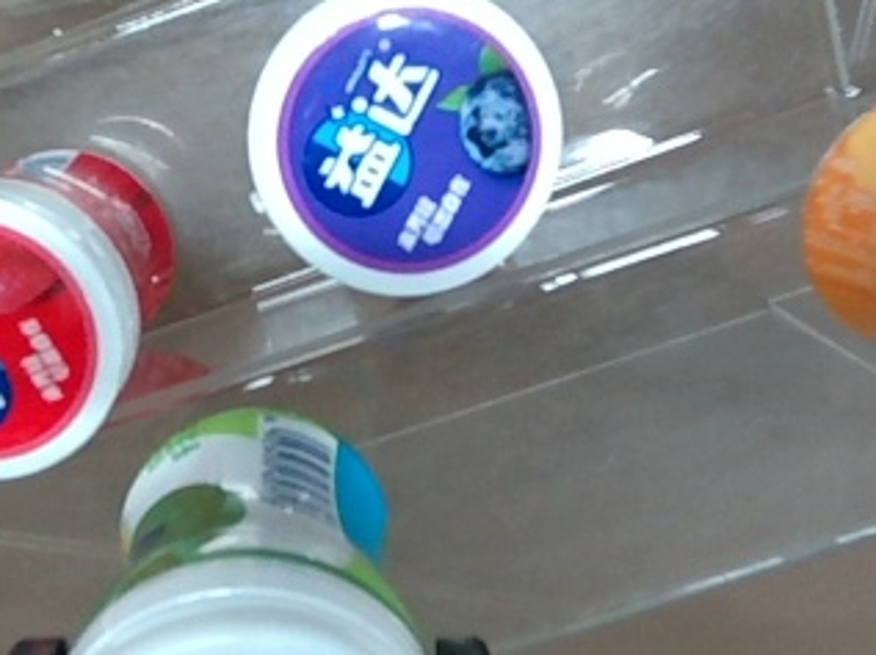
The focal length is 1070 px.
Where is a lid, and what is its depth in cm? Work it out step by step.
Location: (404, 120)
Opposite edges: (250, 136), (562, 136)
Size in the image = 562 - 250 = 312 px
Physical size ≈ 5.4 cm
Depth = focal length · physical size / size in the image = 1070 · 5.4 / 312 = 18.5 cm
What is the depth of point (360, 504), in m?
0.191
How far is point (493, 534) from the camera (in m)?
0.382
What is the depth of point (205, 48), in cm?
32.7
